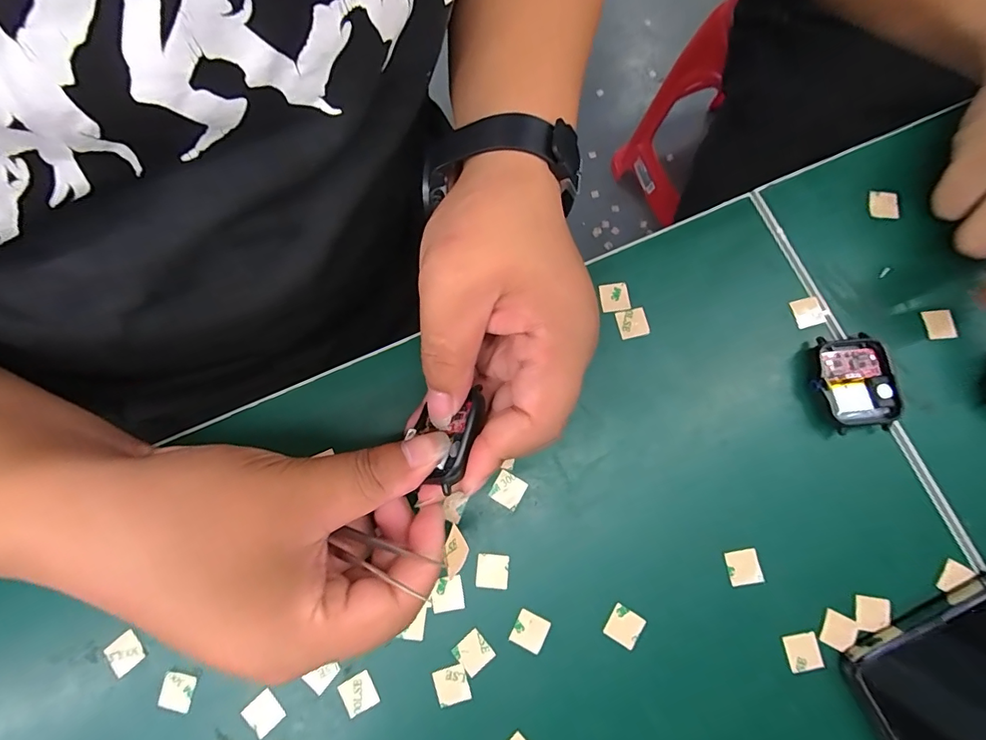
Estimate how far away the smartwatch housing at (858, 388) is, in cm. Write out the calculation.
Opposite edges: (859, 333), (858, 427)
Real size ≈ 4.8 cm
Apparent size = √((859 - 858)² + (427 - 333)²) = 94 px
Focal length ≈ 460 px
Depth = focal length × real size / apparent size = 460 × 4.8 / 94 = 23.5 cm
